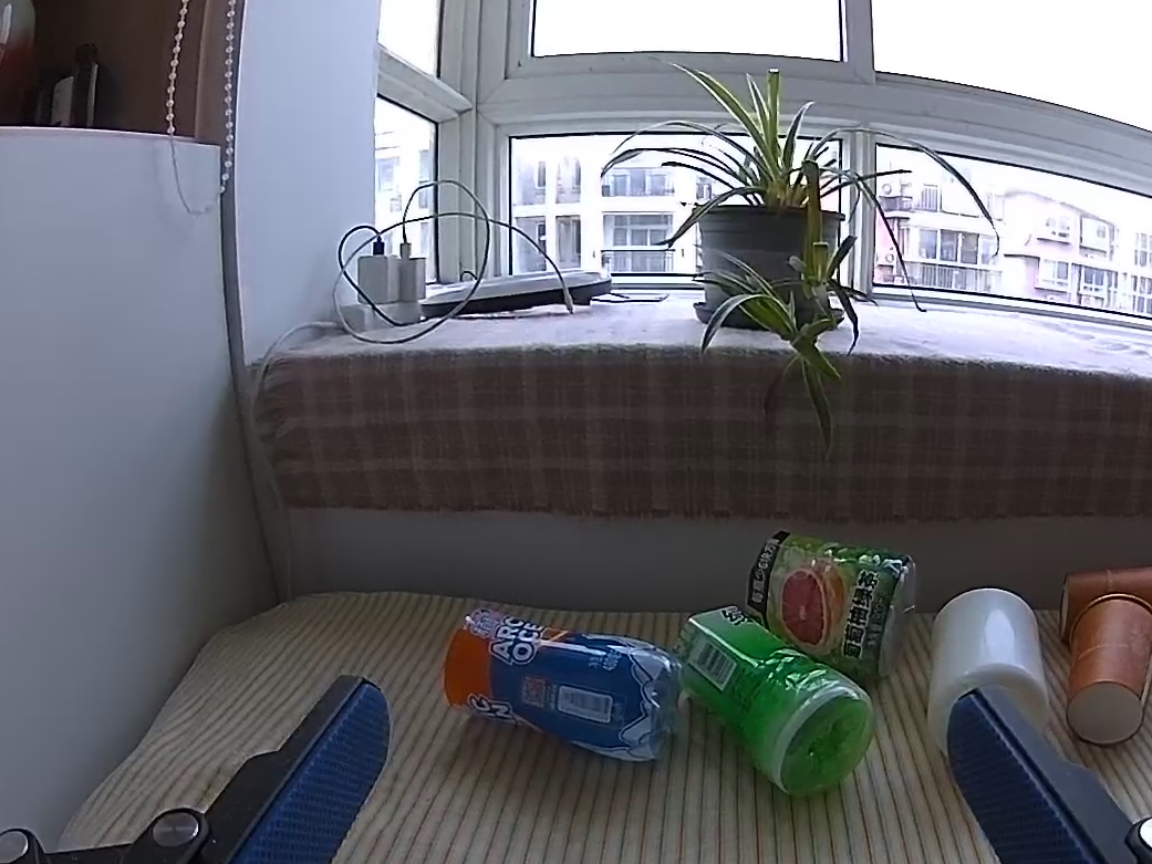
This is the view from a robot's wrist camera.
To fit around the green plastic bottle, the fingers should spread 55 millimetres.
